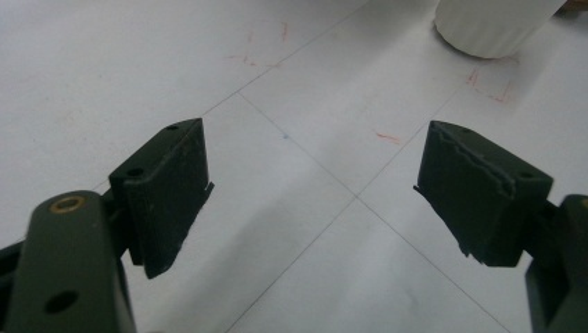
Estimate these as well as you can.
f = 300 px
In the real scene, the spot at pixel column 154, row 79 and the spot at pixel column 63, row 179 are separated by 2.9 inches, point to point.
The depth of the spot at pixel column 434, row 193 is 3.9 inches.
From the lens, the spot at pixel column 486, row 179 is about 3.0 inches away.
